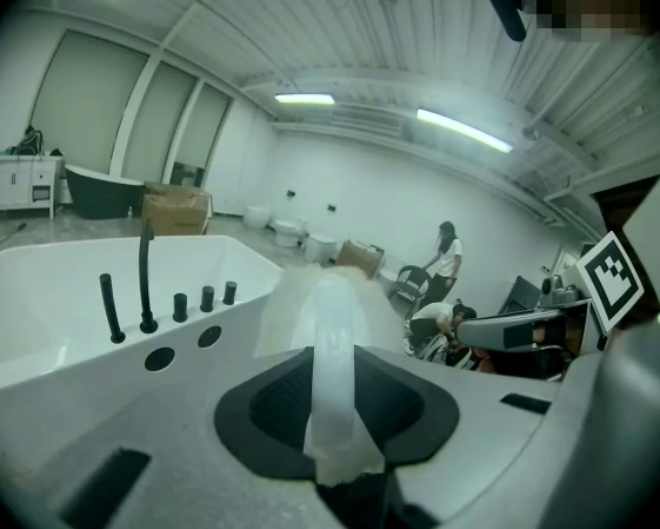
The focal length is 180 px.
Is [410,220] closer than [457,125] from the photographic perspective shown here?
No

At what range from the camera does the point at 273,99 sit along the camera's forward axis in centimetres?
277.9

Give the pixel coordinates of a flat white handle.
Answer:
[332, 364]

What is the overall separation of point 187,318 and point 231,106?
4255 millimetres

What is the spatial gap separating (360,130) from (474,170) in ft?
6.633

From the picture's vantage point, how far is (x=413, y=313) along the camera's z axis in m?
2.629

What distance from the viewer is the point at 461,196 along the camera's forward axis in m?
2.546

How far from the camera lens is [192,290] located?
1030 mm

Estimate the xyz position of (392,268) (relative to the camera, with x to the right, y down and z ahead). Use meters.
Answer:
(1.054, 0.062, 2.925)

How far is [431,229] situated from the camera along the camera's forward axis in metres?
2.831

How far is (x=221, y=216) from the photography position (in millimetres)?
3690

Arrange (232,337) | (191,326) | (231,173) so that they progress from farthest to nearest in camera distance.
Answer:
1. (231,173)
2. (232,337)
3. (191,326)

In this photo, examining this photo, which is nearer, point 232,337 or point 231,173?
point 232,337

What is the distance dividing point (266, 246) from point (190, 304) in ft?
6.845

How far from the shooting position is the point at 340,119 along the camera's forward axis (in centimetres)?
265.3

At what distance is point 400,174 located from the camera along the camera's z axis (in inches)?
114.90

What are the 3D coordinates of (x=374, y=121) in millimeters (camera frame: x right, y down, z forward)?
(738, -2305, 2376)

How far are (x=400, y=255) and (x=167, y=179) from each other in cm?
449.2
